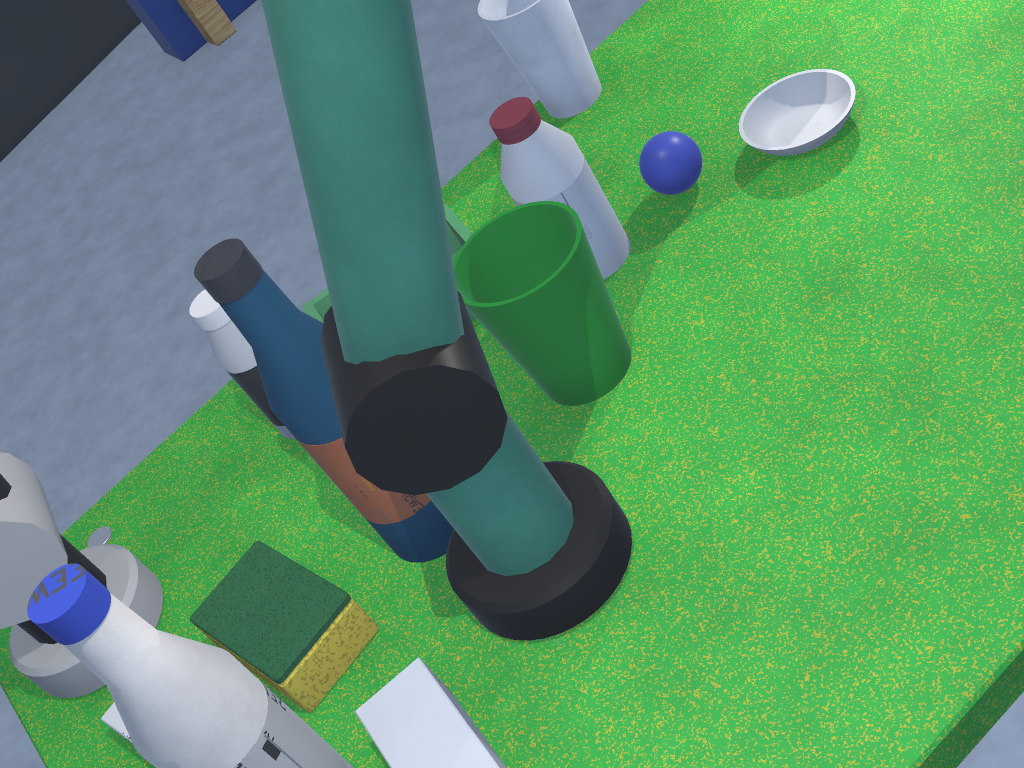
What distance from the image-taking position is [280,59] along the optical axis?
0.573m

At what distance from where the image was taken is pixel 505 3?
108.2cm

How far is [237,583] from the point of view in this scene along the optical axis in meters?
0.854

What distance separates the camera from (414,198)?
1.998ft

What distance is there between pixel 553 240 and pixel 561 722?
297 millimetres

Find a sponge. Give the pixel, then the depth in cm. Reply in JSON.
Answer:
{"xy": [285, 624], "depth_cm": 81.1}

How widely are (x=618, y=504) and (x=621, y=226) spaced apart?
0.234m

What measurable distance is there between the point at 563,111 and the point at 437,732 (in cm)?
55.1

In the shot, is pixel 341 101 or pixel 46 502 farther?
pixel 46 502

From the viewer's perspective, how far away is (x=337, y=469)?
0.794 metres

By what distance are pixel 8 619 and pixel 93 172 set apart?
2.737 m

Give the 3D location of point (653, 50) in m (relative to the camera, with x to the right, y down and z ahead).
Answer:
(0.111, -0.261, 1.110)

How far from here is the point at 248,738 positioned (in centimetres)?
65.1

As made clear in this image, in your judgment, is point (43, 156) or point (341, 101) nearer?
point (341, 101)

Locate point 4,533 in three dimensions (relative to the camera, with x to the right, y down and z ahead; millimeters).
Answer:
(-296, 87, 829)

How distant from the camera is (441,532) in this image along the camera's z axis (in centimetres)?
83.7

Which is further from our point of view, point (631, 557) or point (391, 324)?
point (631, 557)

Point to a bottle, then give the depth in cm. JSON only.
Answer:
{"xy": [556, 177], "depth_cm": 89.4}

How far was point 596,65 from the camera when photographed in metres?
1.134
